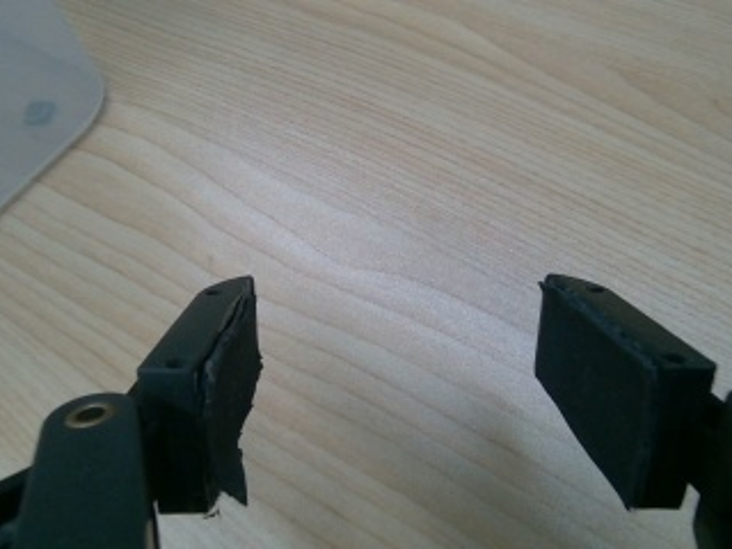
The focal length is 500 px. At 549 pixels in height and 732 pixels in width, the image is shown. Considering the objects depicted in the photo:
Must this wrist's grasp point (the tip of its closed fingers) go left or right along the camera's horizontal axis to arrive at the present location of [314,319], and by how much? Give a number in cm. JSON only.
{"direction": "left", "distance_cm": 2.1}

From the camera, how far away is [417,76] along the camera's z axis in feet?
0.600

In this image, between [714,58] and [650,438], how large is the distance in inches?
6.52

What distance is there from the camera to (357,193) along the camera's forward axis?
16.0 cm

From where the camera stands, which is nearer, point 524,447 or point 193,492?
point 193,492

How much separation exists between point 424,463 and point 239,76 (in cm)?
15.6

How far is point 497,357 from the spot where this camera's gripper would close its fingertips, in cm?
3.6

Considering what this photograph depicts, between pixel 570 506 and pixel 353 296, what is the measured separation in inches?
2.93

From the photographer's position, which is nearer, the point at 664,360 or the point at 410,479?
the point at 664,360

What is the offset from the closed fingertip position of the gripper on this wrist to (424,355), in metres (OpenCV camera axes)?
(0.009, 0.015, 0.020)

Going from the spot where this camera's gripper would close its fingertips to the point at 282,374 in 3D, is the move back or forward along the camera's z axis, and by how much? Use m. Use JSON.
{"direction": "forward", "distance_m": 0.021}

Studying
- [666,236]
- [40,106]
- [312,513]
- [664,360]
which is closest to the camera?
[664,360]

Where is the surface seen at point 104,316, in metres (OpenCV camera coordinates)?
(-0.079, 0.013, 0.147)

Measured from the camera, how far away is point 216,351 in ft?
0.237

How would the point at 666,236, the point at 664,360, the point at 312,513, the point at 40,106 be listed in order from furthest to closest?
the point at 40,106 → the point at 666,236 → the point at 312,513 → the point at 664,360

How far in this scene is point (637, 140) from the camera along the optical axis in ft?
0.525

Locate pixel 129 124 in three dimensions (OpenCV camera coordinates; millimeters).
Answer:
(-90, -57, 186)

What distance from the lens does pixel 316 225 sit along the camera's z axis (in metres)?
0.156

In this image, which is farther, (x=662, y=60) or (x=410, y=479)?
(x=662, y=60)

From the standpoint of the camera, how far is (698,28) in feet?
0.594

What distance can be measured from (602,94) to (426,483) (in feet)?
0.458

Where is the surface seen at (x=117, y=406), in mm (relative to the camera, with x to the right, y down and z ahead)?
(-33, 17, 65)

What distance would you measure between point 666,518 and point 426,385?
0.196 feet

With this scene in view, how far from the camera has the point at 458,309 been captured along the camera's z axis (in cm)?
13.8

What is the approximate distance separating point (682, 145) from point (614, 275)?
0.055 m

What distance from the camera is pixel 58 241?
0.163 m

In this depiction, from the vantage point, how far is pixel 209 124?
0.596ft
